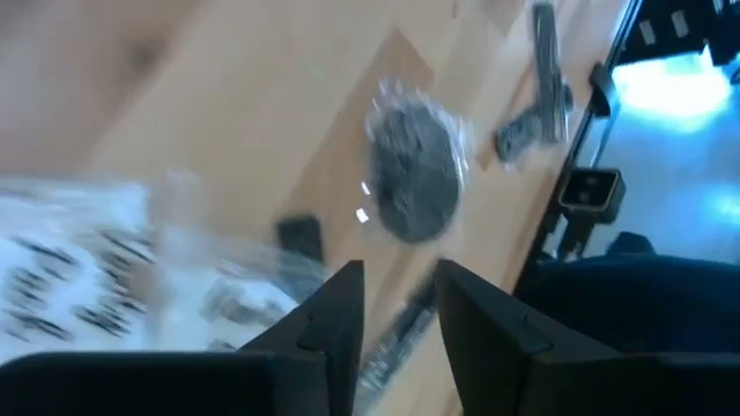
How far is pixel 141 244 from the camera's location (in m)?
0.163

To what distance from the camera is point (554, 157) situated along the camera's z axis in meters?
0.366

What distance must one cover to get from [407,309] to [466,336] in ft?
0.638

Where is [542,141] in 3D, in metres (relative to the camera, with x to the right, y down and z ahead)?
(0.160, -0.066, 0.351)

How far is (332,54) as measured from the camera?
0.727ft

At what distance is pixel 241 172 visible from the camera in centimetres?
19.7

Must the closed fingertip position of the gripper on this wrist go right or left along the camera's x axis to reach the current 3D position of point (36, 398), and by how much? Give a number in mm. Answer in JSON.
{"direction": "left", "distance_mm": 41}

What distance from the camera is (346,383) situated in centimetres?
7.3

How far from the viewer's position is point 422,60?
262mm

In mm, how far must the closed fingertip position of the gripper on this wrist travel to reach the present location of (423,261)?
171

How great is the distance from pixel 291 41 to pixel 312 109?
38 mm

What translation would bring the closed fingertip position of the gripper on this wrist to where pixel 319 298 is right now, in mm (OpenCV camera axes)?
(-21, -1, -32)

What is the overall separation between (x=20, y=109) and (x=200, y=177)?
0.070m

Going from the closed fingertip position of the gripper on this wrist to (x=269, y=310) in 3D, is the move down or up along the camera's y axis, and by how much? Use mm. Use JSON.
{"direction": "down", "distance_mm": 31}

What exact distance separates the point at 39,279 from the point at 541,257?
0.363 m

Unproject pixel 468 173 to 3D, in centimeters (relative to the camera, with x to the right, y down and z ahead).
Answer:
(7.6, -3.0, 29.8)

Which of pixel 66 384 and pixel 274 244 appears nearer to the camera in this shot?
pixel 66 384

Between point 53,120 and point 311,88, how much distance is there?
0.394 feet

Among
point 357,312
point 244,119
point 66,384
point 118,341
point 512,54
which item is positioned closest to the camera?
point 66,384

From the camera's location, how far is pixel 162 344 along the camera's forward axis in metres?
0.164

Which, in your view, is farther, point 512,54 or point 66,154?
point 512,54

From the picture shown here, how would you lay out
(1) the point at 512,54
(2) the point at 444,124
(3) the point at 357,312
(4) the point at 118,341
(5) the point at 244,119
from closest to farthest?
(3) the point at 357,312 → (4) the point at 118,341 → (5) the point at 244,119 → (2) the point at 444,124 → (1) the point at 512,54

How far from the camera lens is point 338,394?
6.5 centimetres

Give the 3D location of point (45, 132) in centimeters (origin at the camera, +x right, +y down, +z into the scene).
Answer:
(-13.4, -3.3, 15.1)

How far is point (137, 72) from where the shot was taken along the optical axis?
0.549 ft

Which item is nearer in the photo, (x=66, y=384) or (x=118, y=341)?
(x=66, y=384)

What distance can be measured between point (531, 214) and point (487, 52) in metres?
0.152
